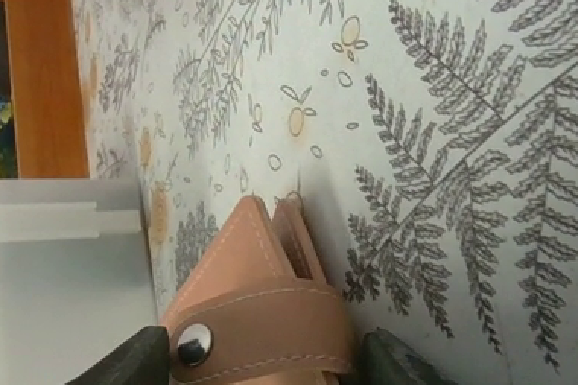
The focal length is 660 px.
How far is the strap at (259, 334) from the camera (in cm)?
15.1
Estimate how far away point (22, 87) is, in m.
0.474
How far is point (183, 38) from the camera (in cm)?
26.7
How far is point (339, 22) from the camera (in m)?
0.160
